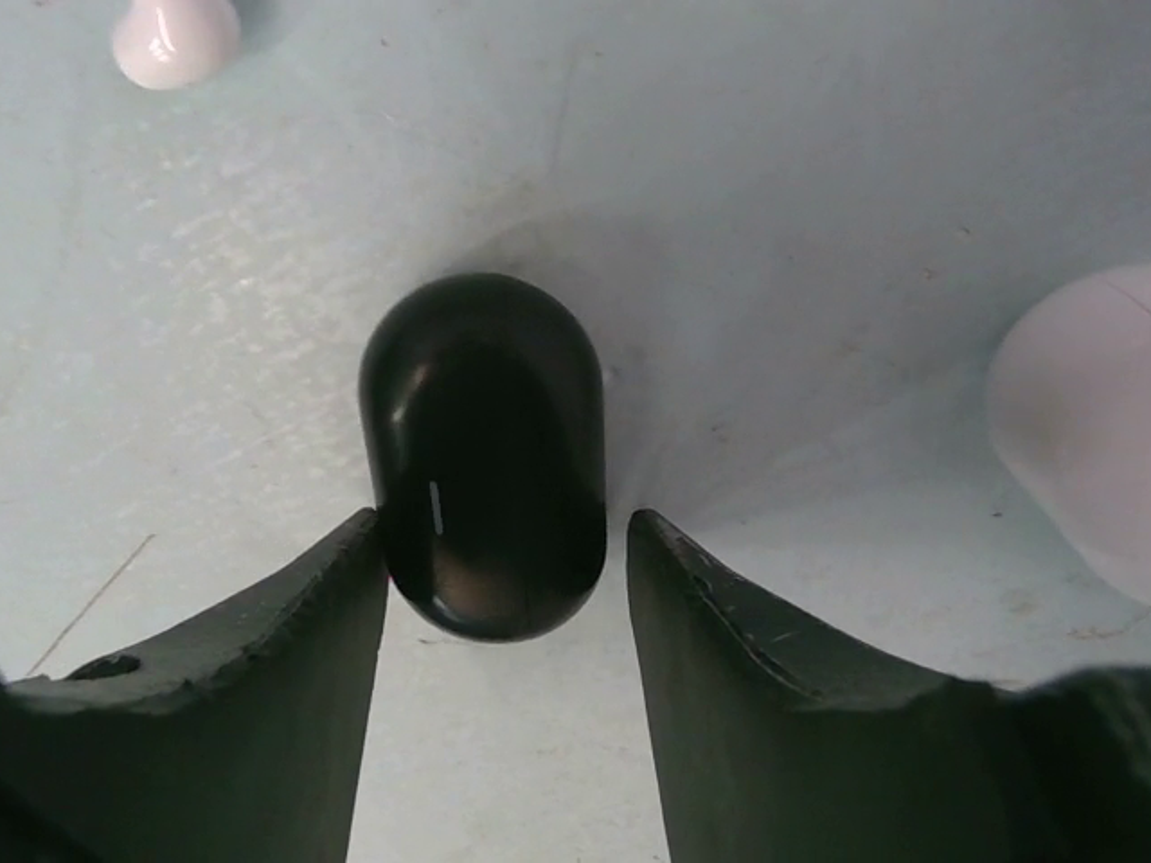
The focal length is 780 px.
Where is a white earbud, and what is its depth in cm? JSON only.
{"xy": [175, 36], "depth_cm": 10.7}
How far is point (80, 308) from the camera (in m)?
0.137
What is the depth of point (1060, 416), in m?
0.115
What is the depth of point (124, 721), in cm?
5.1
